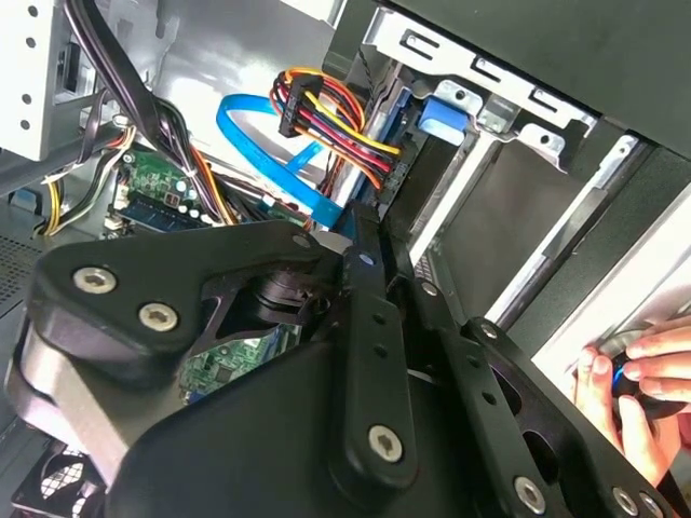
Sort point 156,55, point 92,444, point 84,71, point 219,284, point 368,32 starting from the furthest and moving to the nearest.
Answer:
1. point 84,71
2. point 156,55
3. point 368,32
4. point 219,284
5. point 92,444

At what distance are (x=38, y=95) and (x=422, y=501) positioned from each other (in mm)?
179

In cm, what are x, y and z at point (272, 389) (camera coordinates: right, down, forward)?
(-1.2, 2.2, 7.1)

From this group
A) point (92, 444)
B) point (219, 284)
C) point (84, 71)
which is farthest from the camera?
point (84, 71)

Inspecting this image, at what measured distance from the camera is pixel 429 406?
8.4 centimetres

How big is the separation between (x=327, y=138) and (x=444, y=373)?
0.106 metres

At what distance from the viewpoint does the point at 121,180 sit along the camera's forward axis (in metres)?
0.321

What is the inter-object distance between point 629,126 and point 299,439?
14.3 centimetres

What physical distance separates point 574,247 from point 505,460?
0.115m

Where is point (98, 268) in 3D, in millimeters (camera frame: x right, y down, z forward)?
(-41, 2, 72)

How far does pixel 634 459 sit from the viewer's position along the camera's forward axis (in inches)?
14.63

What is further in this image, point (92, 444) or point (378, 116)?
point (378, 116)

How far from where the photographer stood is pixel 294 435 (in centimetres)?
6.5

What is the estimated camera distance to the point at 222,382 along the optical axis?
41.9 cm

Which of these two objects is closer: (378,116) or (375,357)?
(375,357)

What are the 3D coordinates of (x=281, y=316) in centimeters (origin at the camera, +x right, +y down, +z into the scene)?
(-1.6, 1.5, 10.9)

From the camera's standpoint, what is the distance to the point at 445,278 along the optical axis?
29.5cm

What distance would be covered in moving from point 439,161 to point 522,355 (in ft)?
0.275

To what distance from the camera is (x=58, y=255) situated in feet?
0.228

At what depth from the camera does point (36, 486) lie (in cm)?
31.0

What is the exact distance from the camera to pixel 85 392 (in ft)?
0.206

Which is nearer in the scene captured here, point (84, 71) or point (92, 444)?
point (92, 444)

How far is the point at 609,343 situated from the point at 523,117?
325 mm
